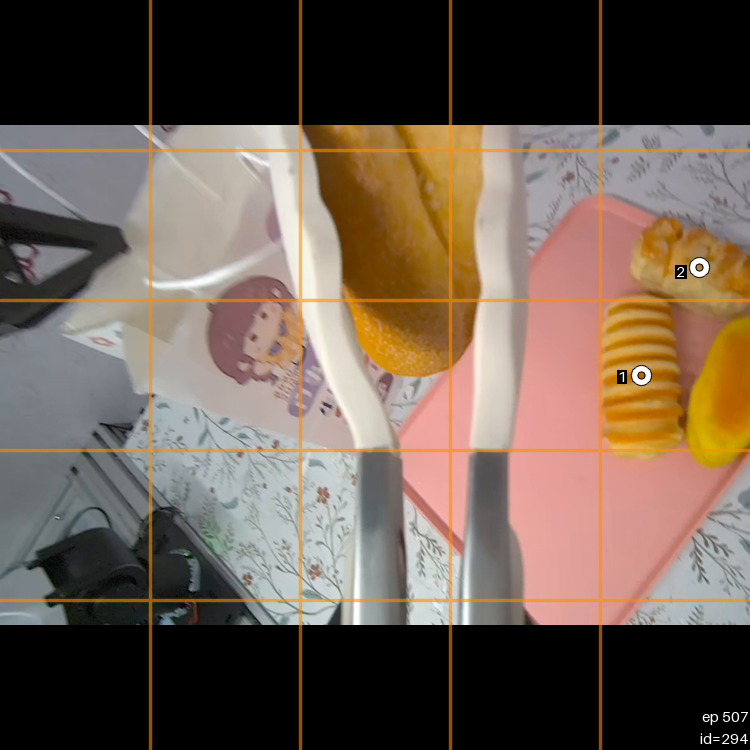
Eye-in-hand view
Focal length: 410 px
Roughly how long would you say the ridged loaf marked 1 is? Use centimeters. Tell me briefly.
Approximately 14.5cm.

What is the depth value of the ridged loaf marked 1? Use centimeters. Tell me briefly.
The ridged loaf marked 1 sits about 35.6cm away.

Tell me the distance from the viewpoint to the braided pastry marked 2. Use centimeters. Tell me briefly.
I'd say 36.2cm.

